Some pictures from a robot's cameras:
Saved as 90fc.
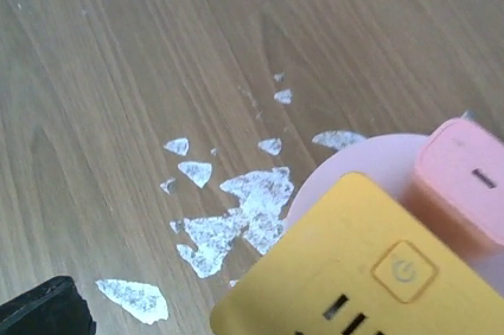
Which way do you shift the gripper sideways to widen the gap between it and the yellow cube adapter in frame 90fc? left
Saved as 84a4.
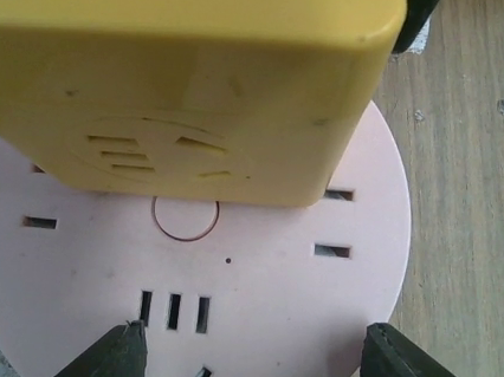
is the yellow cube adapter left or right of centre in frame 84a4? left
